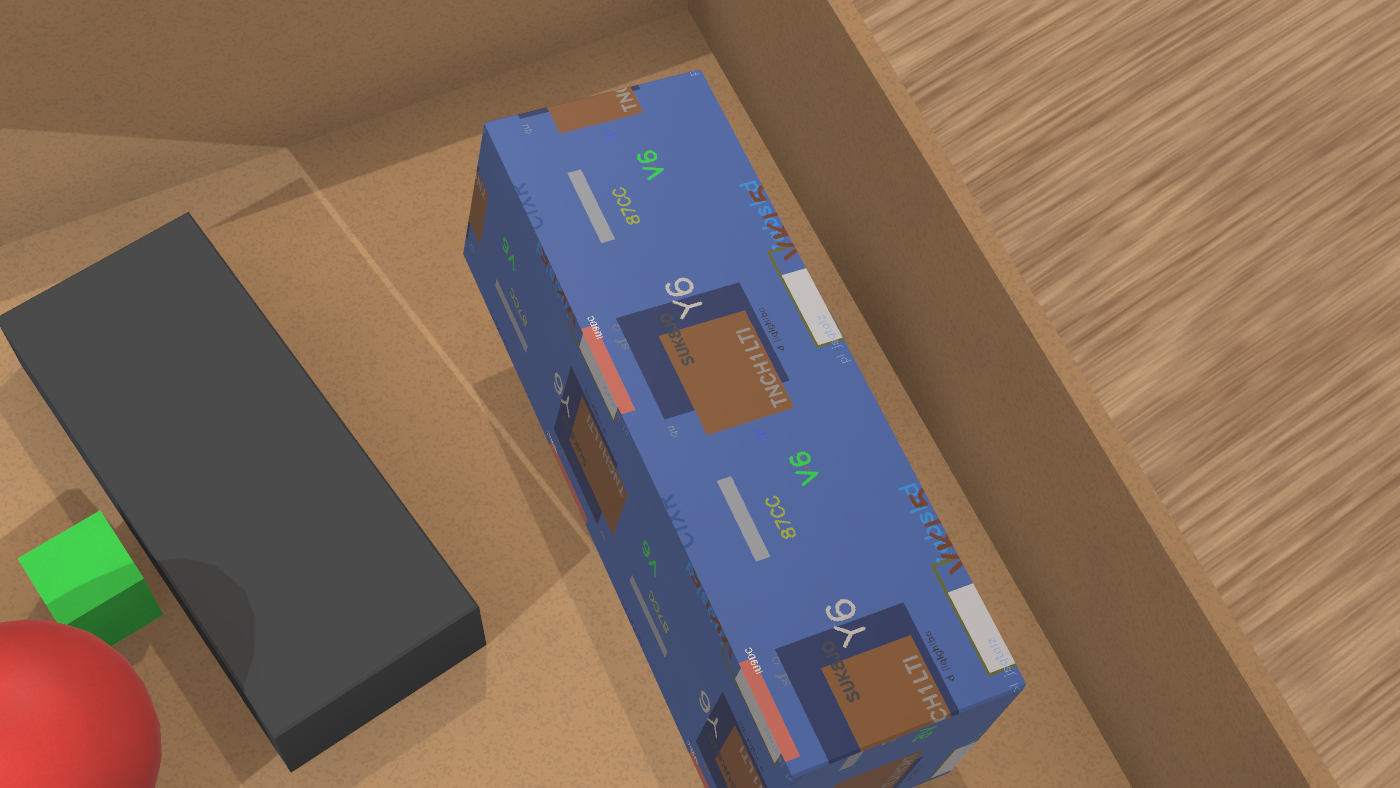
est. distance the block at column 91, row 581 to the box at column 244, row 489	2.1 inches.
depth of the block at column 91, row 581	24.8 inches.
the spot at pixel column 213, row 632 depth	24.4 inches.
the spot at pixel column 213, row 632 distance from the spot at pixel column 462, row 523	3.6 inches.
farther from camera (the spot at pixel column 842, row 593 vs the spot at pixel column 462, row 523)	The spot at pixel column 462, row 523.
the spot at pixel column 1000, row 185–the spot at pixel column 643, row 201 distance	7.6 inches.
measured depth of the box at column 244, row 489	25.3 inches.
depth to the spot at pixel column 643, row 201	23.6 inches.
